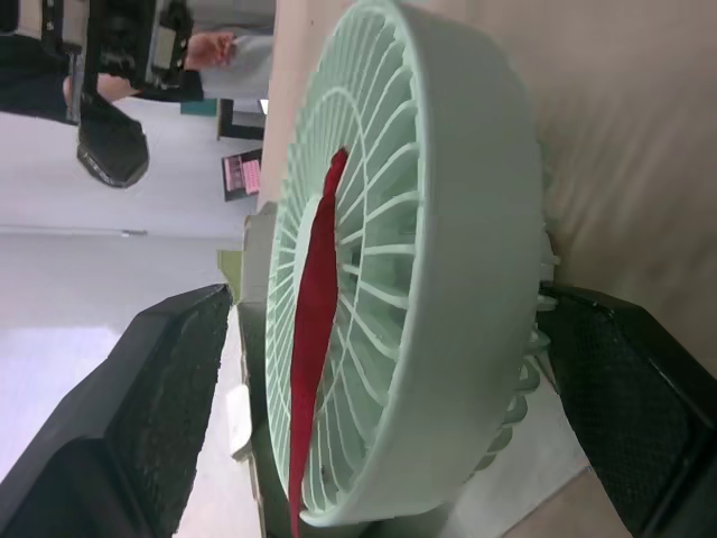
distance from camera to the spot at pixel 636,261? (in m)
I'd estimate 0.107 m.

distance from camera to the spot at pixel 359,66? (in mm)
109 mm or so.

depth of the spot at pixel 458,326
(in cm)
About 6.6 cm.

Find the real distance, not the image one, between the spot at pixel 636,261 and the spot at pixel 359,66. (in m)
approx 0.084 m

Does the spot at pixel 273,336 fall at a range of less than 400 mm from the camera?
Yes.

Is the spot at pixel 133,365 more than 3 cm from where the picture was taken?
Yes.

